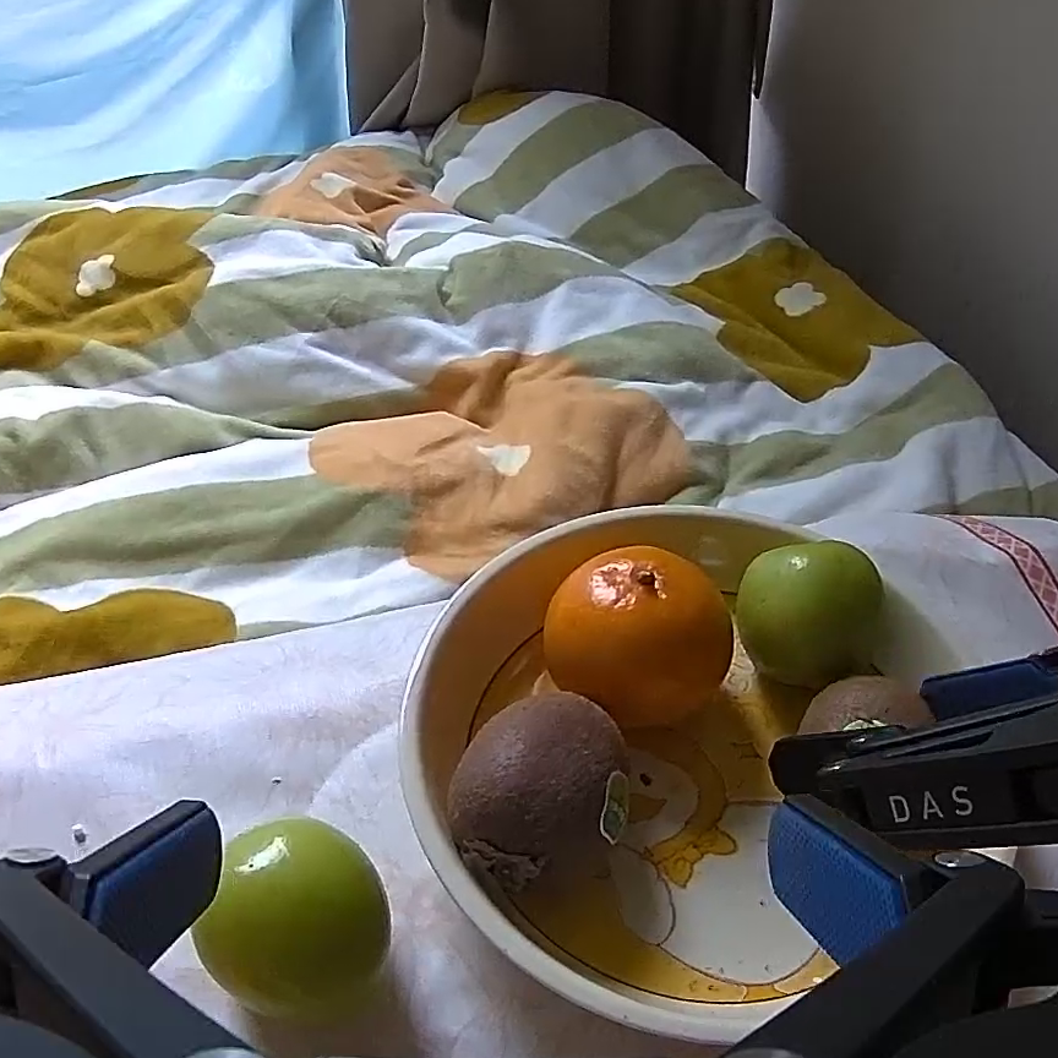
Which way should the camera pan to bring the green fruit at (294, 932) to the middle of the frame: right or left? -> left
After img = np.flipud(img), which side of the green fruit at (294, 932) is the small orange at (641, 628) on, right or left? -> right
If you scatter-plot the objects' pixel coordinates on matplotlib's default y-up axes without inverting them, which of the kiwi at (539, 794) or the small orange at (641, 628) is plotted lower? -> the small orange
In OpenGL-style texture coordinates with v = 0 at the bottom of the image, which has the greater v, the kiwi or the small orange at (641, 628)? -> the small orange
